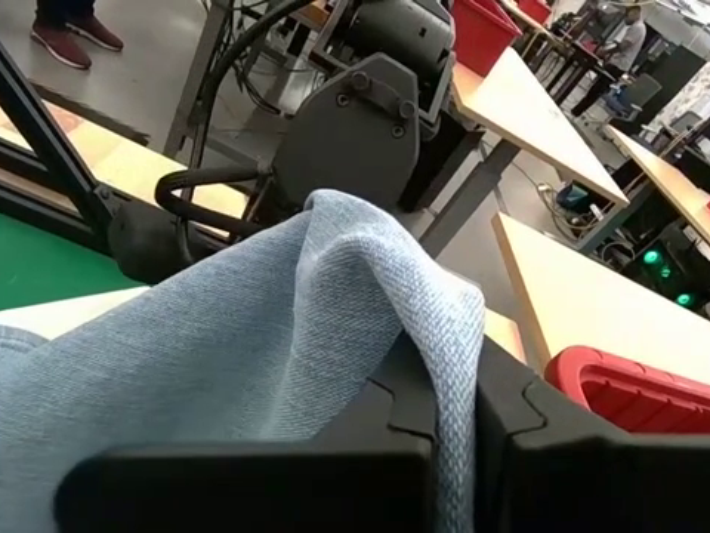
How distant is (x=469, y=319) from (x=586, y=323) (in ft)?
2.574

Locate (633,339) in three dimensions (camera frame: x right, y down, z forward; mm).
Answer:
(497, 130, 815)

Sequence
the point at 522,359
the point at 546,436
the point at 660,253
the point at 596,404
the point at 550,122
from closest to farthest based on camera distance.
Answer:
the point at 546,436
the point at 596,404
the point at 522,359
the point at 550,122
the point at 660,253

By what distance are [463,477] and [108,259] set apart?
470 millimetres

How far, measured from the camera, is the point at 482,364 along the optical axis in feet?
0.254

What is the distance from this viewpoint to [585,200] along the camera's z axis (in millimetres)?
3468

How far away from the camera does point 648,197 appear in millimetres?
2933

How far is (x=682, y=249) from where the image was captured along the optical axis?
9.227 ft

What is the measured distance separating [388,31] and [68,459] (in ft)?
0.811

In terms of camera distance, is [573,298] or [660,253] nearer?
[573,298]

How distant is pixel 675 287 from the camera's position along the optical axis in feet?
9.045

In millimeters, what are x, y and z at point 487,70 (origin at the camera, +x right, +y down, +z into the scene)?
(522, -771, 1841)

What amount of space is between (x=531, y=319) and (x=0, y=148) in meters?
0.690

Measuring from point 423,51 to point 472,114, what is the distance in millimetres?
1303

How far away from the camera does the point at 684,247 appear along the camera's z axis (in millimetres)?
2816

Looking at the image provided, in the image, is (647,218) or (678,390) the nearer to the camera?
(678,390)

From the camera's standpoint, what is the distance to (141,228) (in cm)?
26.7

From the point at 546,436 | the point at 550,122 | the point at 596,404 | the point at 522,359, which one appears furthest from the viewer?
the point at 550,122

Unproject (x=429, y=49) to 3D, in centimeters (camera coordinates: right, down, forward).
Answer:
(4.3, -12.4, 27.1)

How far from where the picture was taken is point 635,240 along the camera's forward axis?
3.186 meters

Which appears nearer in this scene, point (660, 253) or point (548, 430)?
point (548, 430)

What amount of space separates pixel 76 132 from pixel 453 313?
2.017 feet

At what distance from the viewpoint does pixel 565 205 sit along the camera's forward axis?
11.607 ft
